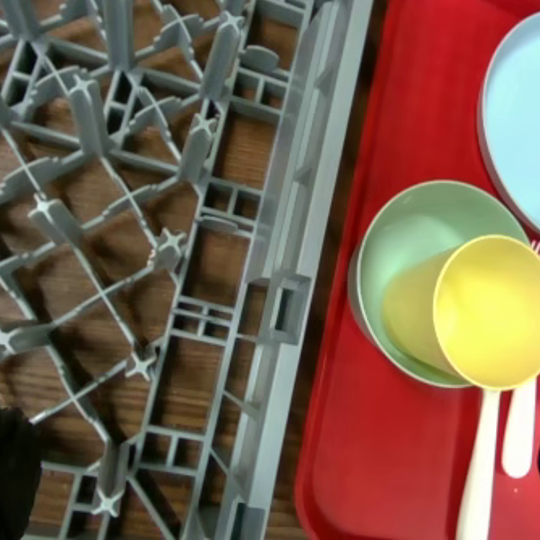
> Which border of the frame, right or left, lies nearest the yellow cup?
Right
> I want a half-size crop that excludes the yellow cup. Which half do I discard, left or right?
Right
